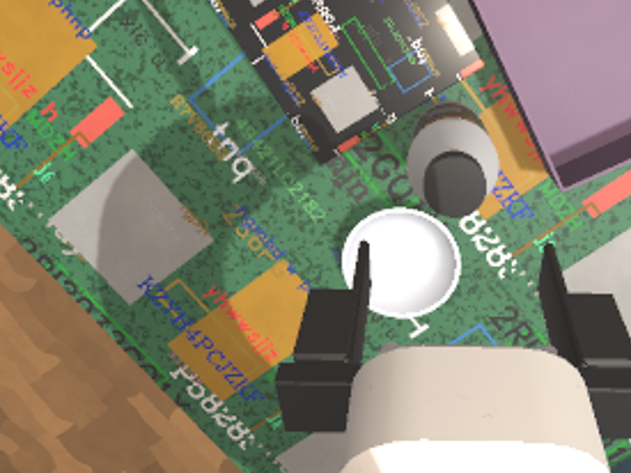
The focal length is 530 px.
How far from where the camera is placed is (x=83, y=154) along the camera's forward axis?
0.412 meters

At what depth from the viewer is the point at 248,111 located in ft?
1.221

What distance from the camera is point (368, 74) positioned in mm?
292

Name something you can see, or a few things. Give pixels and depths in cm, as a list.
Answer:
- bowl (404, 260): 38.5 cm
- bottle (453, 171): 23.6 cm

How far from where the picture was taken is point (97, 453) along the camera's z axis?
1.456 metres

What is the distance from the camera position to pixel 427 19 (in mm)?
273

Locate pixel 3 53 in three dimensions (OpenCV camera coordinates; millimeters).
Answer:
(-212, -130, 396)

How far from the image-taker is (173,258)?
0.430 metres

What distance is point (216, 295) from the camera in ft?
1.423

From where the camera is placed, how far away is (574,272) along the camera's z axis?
0.364 metres
